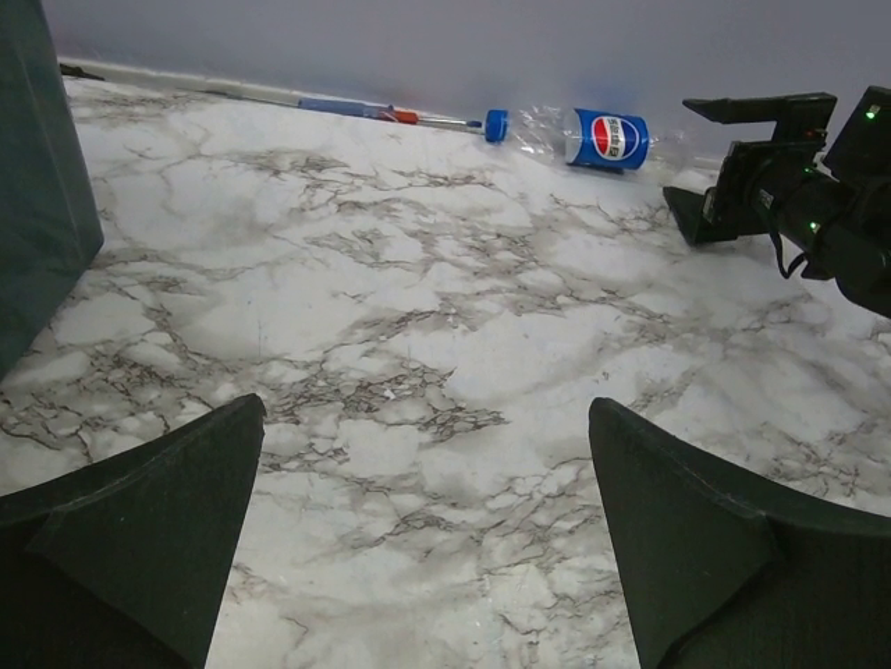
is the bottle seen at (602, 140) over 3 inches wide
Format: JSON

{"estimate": false}

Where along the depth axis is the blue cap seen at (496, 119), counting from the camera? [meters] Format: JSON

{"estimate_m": 0.560}

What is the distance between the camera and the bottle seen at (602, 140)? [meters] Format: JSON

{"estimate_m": 0.561}

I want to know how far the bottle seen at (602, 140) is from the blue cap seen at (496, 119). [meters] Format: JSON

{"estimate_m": 0.111}

